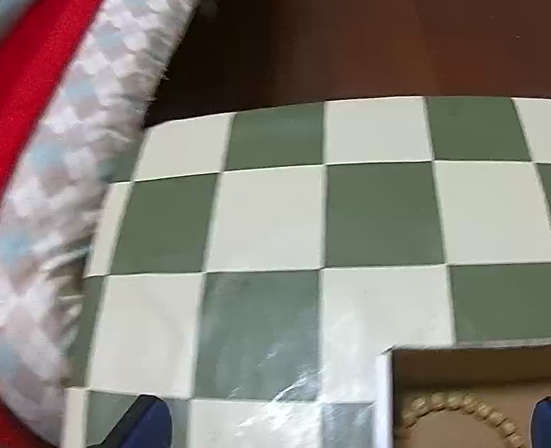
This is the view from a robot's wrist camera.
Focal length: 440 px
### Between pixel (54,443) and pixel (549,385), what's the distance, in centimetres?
39.6 centimetres

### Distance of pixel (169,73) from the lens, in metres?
1.134 metres

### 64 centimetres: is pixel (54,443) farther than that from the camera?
no

